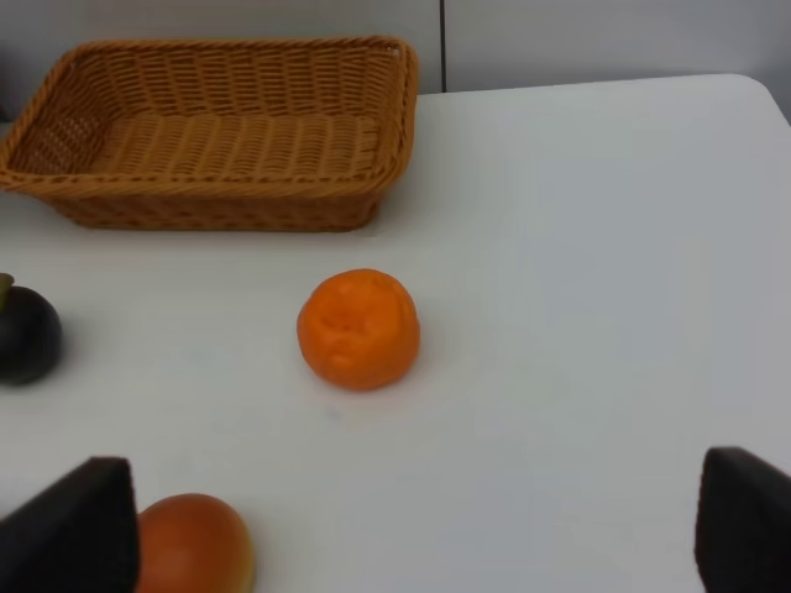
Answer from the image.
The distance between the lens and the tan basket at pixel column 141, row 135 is 65.8 cm.
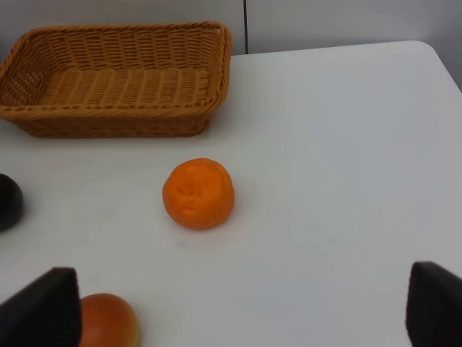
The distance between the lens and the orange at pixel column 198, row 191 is 42.0 cm.
